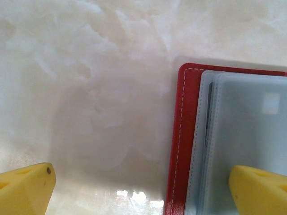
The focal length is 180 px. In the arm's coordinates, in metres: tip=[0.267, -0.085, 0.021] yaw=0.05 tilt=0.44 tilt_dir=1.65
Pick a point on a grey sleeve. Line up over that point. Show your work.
Grey sleeve: pixel (242, 125)
Where the gripper would land: (142, 165)
Error right in the image ≈ 0.052 m
Error up in the image ≈ 0.026 m
Image right, in the arm's axes = (cos(yaw), sin(yaw)) = (cos(0.05), sin(0.05)) = (0.999, 0.050)
Image up, in the arm's axes = (-sin(yaw), cos(yaw)) = (-0.050, 0.999)
Move = error right × image right + error up × image up = 0.052 × (0.999, 0.050) + 0.026 × (-0.050, 0.999) = (0.051, 0.029) m
Target = tip + move = (0.267, -0.085) + (0.051, 0.029) = (0.318, -0.056) m
Distance to move = √(0.051² + 0.029²) = 0.059 m
Lined up before the move (within 0.02 m)? 0.059 ≥ 0.02, so no
